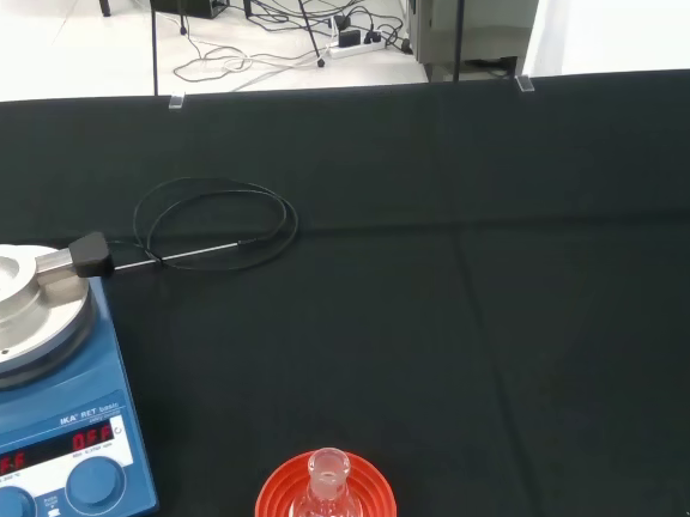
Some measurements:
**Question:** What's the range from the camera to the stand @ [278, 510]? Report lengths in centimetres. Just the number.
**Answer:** 49.9

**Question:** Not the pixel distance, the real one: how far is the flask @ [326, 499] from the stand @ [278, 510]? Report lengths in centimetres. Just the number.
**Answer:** 4.6

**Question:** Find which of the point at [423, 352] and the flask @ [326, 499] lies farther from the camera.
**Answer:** point at [423, 352]

